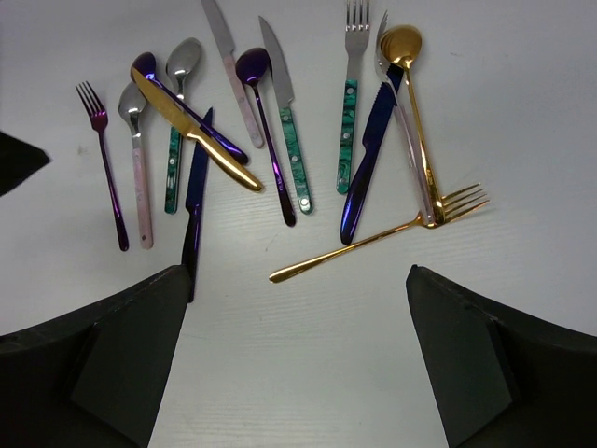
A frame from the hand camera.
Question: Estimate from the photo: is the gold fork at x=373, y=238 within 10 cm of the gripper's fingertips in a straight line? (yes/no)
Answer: no

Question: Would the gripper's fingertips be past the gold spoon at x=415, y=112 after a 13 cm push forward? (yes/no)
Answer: no

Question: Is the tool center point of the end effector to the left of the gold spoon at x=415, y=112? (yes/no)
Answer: yes

